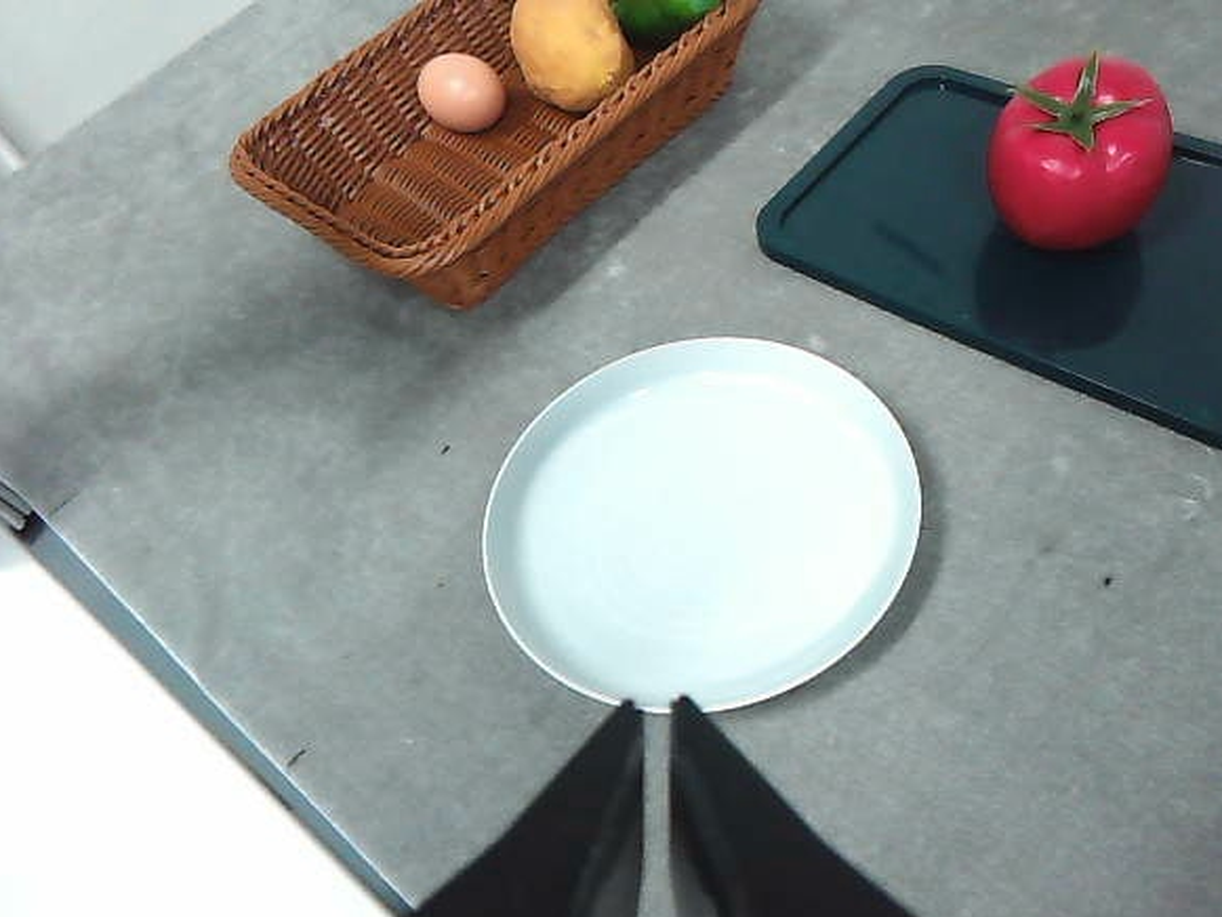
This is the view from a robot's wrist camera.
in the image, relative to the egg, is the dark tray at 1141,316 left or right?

Right

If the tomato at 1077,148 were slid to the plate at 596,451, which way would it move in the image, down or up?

Down

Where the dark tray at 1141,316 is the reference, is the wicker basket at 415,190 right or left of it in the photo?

Left

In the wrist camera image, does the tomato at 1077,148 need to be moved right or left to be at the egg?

Left

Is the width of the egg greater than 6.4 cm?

No

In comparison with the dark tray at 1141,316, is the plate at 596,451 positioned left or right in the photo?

Left

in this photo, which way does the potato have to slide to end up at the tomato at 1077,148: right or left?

Right

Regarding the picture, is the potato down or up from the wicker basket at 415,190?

Up

